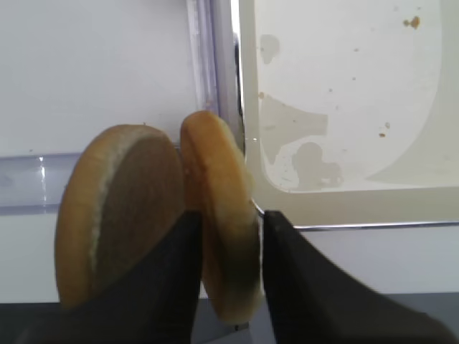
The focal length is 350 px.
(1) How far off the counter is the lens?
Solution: Approx. 18.5 centimeters.
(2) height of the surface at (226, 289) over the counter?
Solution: Approx. 8.5 centimeters.
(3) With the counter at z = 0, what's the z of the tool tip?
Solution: Approx. 7.8 centimeters.
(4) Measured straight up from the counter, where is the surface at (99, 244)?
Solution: Approx. 8.7 centimeters.
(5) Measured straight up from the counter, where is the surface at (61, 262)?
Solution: Approx. 9.2 centimeters.
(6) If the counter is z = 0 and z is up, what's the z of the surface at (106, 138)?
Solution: Approx. 6.3 centimeters.
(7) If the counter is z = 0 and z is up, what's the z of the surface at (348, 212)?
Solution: Approx. 1.6 centimeters.
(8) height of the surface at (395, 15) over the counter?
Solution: Approx. 0.0 centimeters.
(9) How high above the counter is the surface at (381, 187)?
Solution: Approx. 0.0 centimeters.
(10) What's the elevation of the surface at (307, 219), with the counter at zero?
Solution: Approx. 2.0 centimeters.
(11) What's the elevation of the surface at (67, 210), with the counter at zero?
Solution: Approx. 8.6 centimeters.
